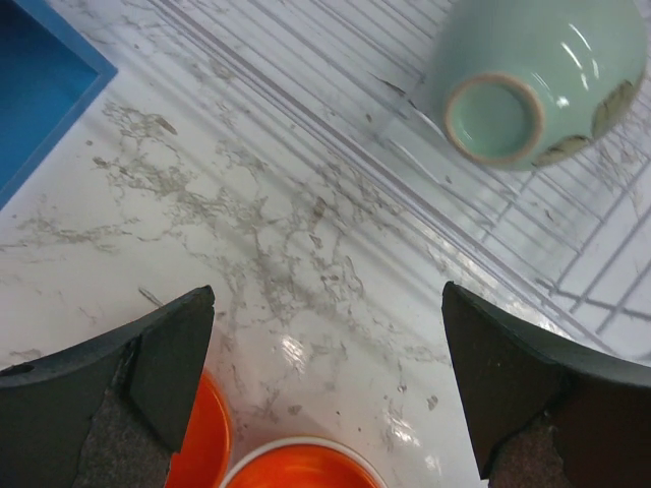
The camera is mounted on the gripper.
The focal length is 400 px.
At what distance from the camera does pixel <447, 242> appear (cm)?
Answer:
30.7
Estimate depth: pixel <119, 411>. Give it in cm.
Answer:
8.4
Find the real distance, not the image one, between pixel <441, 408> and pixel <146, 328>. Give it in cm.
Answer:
25.9
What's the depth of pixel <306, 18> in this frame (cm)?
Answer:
31.6
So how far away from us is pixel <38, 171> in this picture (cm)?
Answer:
30.6
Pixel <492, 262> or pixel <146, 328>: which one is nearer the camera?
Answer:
pixel <146, 328>
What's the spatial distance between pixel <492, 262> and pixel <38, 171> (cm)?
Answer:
35.9
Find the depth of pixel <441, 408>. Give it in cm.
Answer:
30.0
